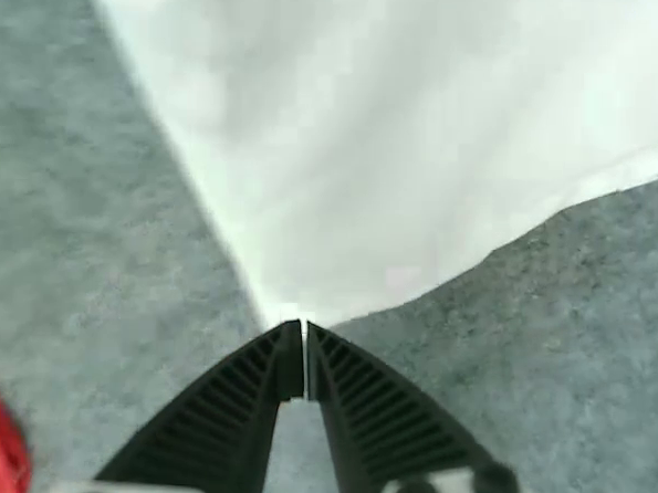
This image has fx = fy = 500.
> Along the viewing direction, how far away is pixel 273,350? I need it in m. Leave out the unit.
0.118
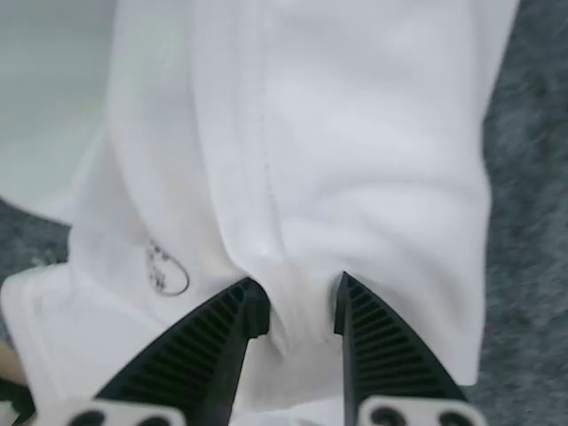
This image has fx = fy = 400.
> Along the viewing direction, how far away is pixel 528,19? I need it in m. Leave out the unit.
0.097
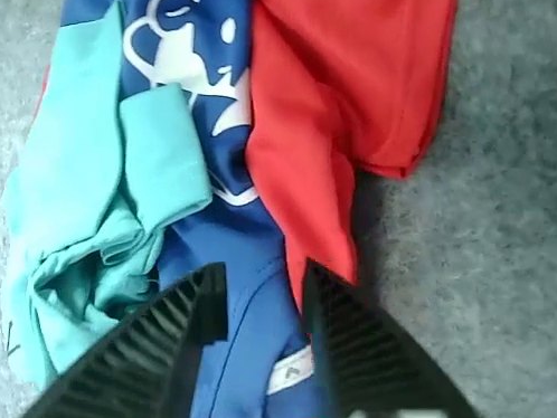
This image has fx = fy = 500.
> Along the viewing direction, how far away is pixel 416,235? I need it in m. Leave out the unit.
0.203
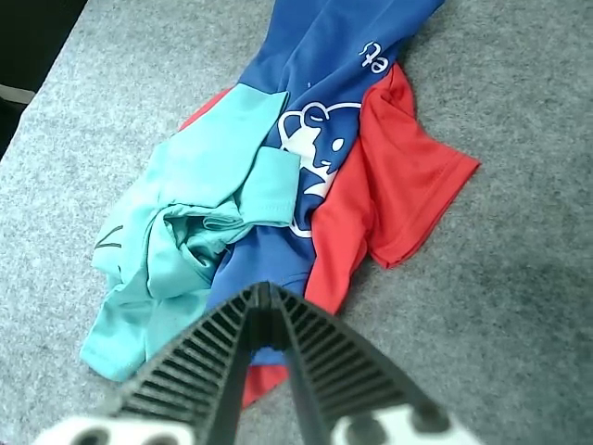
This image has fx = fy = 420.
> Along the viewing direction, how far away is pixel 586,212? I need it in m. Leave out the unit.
0.275
